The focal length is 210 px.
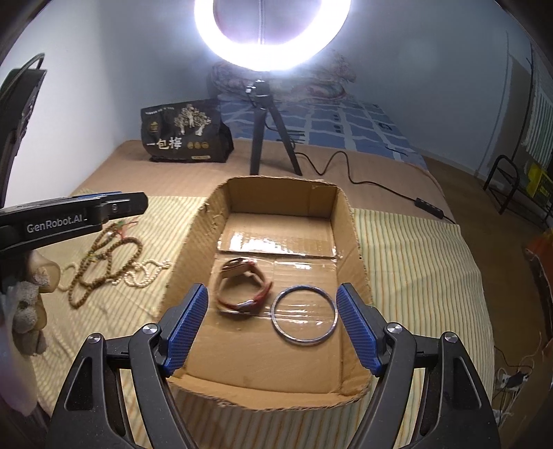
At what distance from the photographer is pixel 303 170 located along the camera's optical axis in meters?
0.43

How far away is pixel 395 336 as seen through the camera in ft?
0.21

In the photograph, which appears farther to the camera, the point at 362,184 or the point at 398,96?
the point at 398,96

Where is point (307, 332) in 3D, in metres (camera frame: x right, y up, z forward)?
(0.035, -0.103, 0.194)

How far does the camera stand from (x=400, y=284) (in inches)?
9.06

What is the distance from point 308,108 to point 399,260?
834 millimetres

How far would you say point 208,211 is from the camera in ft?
0.83

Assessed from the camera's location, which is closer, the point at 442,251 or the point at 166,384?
the point at 166,384

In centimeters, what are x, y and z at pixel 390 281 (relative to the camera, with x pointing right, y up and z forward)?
(15.0, -6.6, 23.4)

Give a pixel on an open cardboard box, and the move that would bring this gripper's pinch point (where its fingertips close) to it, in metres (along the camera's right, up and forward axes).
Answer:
(276, 197), offset (0.005, 0.082, 0.169)

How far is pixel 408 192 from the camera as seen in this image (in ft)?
1.25

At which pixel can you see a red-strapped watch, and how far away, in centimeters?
(237, 267), 22.9 centimeters

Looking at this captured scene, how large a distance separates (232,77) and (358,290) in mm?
1122

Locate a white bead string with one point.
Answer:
(145, 272)

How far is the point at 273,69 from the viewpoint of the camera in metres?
0.25

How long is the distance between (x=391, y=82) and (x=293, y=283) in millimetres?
1559

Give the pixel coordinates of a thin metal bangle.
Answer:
(304,341)

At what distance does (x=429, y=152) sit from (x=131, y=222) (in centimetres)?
190.0

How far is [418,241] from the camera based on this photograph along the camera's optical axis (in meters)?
0.28

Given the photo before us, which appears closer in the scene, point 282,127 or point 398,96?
point 282,127

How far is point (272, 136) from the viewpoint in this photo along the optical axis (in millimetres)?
592
